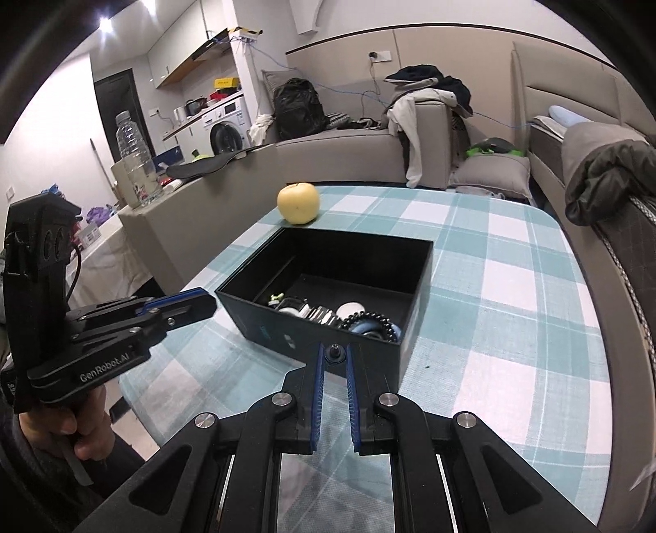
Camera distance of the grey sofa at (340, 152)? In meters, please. about 1.318 m
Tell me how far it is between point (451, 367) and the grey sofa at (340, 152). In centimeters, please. about 140.0 cm
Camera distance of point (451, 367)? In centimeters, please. about 19.5 cm
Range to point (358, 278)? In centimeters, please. about 28.5 cm
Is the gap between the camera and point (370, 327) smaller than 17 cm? no
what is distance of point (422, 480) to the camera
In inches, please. about 1.7 in
